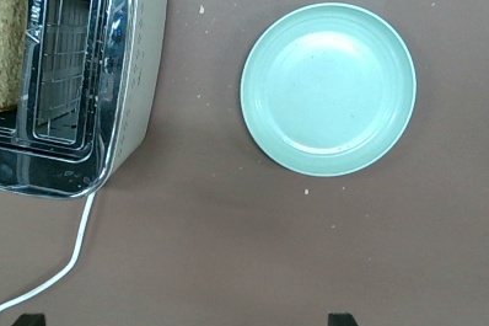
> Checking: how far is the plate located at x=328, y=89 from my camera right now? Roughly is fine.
It's 0.56 m away.
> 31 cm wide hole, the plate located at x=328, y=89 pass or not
yes
